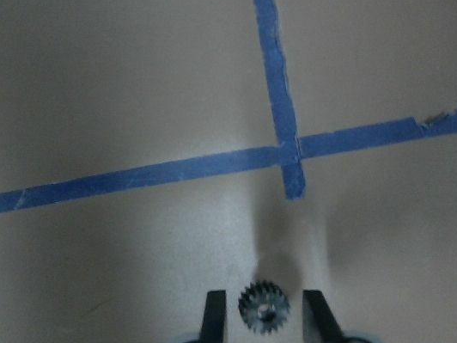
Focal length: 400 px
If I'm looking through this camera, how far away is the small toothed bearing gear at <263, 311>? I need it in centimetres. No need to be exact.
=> Approx. 19 cm
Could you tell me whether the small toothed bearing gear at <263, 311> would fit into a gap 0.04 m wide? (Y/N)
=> Y
